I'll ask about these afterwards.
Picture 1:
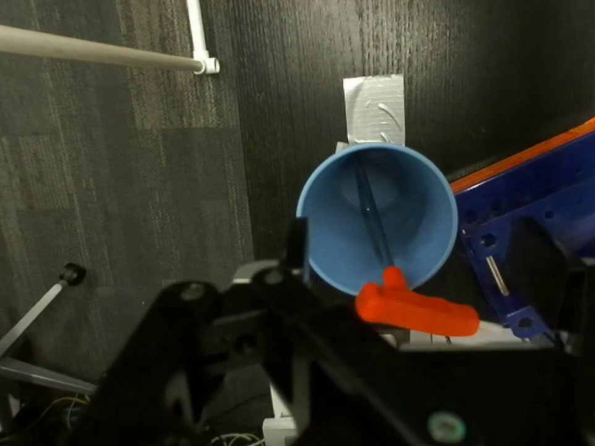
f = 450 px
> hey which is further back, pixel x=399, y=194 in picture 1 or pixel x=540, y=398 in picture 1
pixel x=399, y=194 in picture 1
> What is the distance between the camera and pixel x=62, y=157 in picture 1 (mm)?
1301
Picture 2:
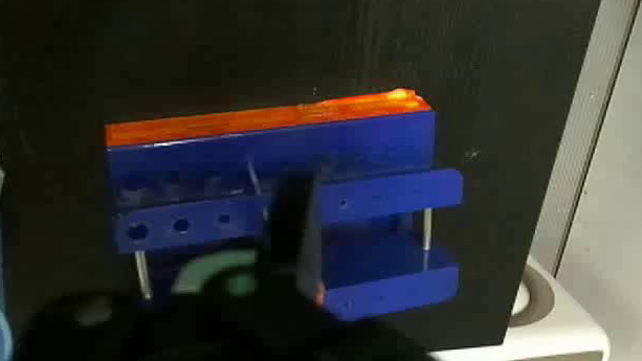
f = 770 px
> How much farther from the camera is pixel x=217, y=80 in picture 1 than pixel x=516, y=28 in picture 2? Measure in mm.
682
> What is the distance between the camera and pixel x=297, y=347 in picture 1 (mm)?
95
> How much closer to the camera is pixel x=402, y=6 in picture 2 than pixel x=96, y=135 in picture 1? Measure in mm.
801
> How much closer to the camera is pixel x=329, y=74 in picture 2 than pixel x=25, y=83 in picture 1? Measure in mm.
801
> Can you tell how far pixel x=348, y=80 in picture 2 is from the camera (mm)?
477
